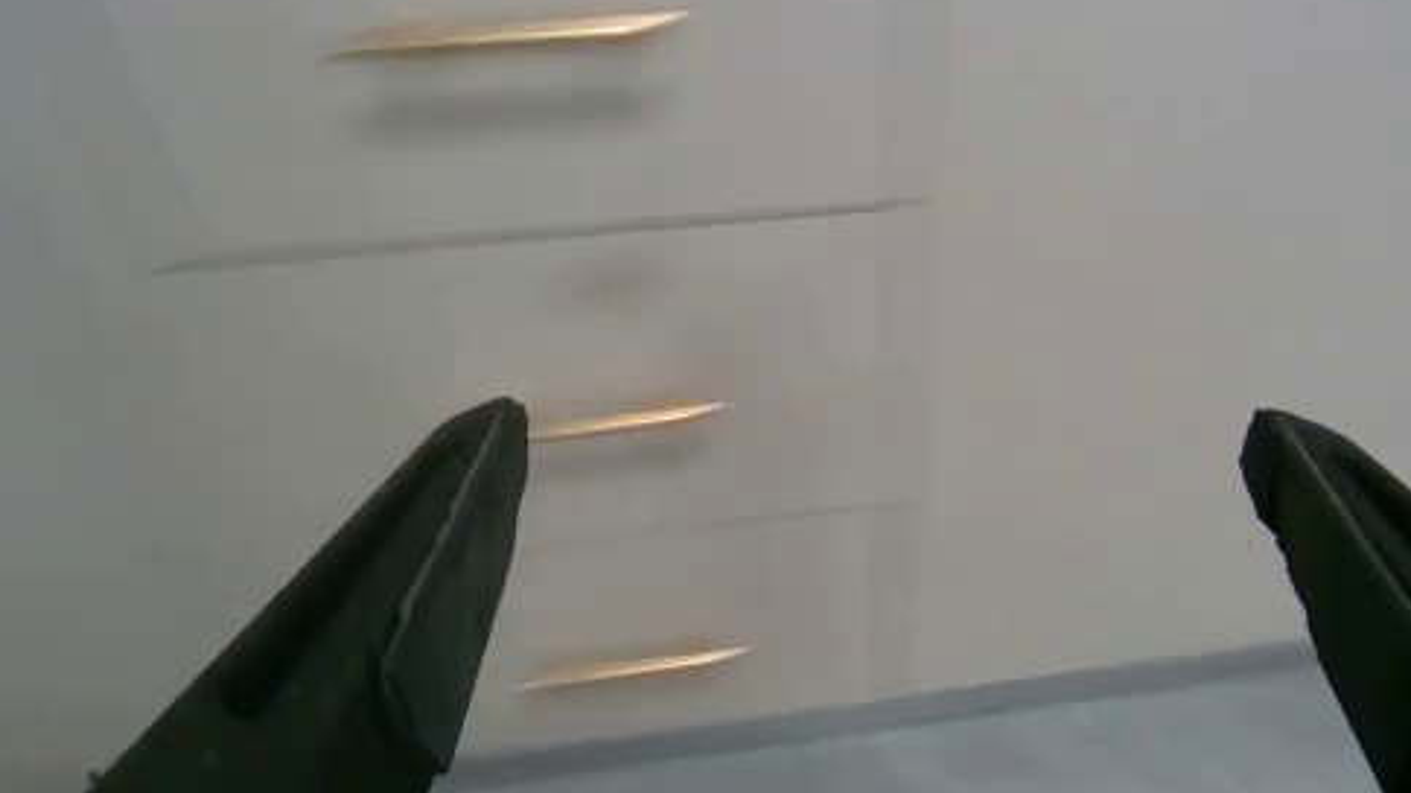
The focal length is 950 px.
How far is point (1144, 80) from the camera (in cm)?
51.6
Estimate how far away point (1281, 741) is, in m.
0.865
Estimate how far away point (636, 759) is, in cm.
86.3
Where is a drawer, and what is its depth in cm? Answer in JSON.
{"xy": [706, 118], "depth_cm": 49.5}
